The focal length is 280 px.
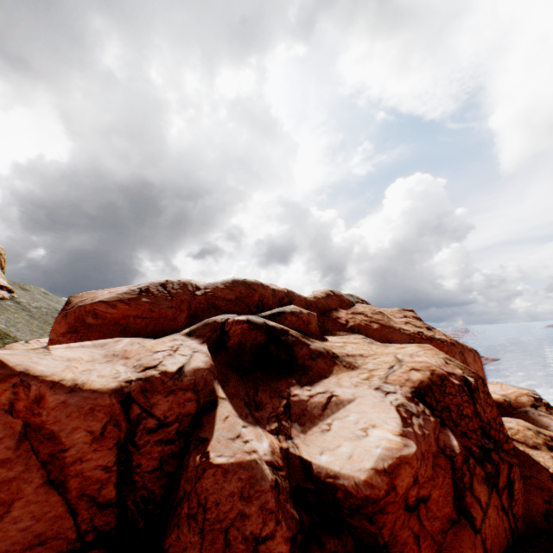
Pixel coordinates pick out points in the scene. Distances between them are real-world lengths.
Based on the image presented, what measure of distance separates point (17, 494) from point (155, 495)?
513 centimetres

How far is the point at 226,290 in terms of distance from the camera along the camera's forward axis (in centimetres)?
2620

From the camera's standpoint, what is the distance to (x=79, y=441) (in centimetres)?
1184

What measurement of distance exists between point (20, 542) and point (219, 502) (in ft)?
25.0

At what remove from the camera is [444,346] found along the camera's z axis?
98.8 feet

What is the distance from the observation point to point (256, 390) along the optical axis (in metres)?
16.6

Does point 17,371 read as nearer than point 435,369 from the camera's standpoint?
Yes

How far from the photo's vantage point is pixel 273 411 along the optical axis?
1512 cm

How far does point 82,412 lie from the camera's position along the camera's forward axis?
12.2 metres

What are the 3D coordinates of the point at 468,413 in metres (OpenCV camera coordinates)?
(10.75, 7.66, 15.46)

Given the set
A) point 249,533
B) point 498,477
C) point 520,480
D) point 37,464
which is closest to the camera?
point 249,533

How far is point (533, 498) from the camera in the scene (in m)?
16.2

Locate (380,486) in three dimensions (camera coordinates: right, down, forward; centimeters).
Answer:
(401, 808, 1066)

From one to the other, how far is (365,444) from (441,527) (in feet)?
14.9

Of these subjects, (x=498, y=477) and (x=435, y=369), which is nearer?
(x=498, y=477)

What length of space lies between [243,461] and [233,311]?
1532 cm

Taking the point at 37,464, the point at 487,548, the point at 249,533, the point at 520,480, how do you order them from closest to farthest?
the point at 249,533
the point at 37,464
the point at 487,548
the point at 520,480

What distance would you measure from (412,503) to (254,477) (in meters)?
6.54

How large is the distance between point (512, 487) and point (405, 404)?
6835 mm

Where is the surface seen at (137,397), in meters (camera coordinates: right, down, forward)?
(-6.90, 6.00, 13.77)

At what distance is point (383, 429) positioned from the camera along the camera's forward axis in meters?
12.9

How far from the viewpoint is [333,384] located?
1756 cm
